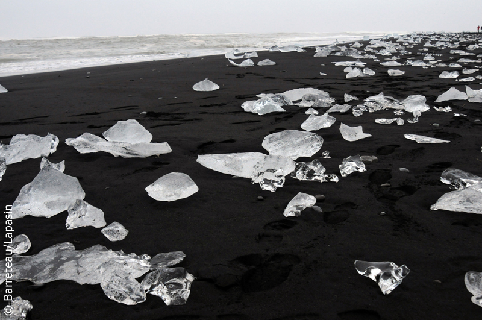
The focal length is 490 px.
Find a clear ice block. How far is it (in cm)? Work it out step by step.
Position in the image: (383, 273)
Edges: (355, 266), (402, 279)
Size in the image = √((402 − 355)² + (279 − 266)²) = 49 px
Actual size ≈ 30.8 cm
Depth = focal length × actual size / size in the image = 490 × 30.8 / 49 = 308.0 cm
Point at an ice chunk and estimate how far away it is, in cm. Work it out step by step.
Position in the image: (47, 193)
Edges: (11, 210), (78, 180)
Size in the image = √((78 − 11)² + (210 − 180)²) = 73 px
Actual size ≈ 59.5 cm
Depth = focal length × actual size / size in the image = 490 × 59.5 / 73 = 399.4 cm
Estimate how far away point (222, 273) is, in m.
3.211
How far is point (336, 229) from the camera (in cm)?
360.9
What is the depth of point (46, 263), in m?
3.331
